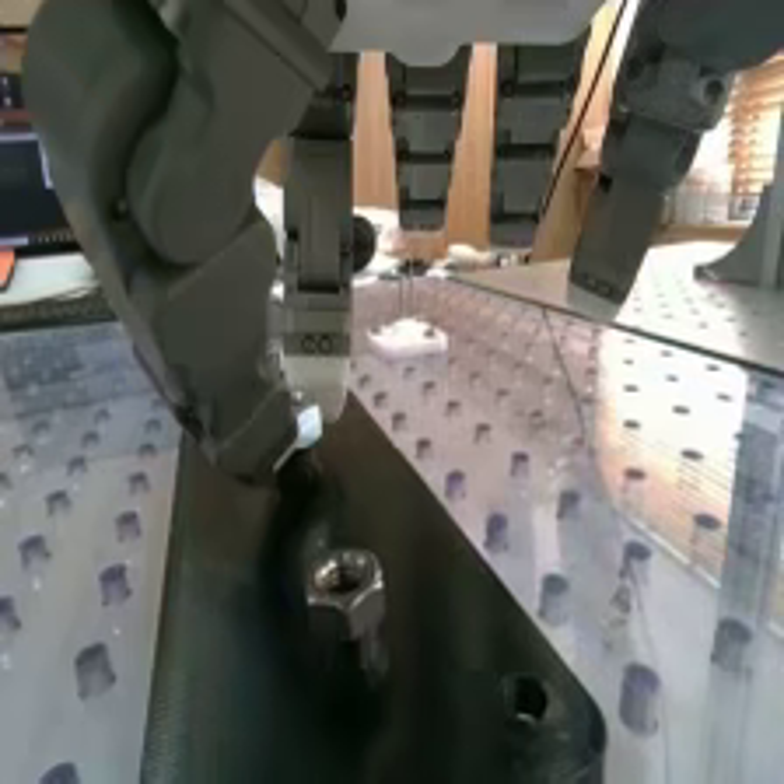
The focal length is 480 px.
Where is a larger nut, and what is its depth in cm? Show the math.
Location: (344, 586)
Endpoints: (309, 595), (383, 595)
Size in pixels = 383 - 309 = 74 px
Actual size: about 1.2 cm
Depth = focal length * actual size / size in pixels = 480 * 1.2 / 74 = 7.8 cm
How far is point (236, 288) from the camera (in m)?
0.08
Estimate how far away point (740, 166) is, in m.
2.44
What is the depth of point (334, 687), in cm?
8.1
